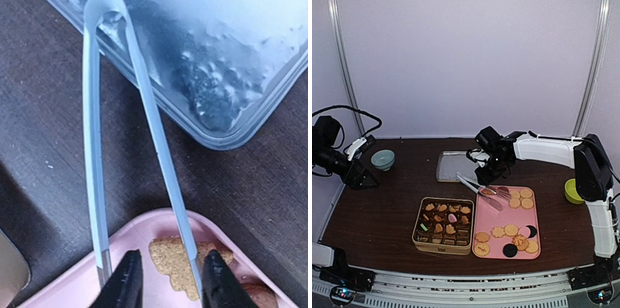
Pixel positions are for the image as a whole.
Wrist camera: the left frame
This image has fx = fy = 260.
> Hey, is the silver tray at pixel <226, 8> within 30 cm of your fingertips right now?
Yes.
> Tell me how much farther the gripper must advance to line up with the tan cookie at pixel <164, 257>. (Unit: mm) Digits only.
27
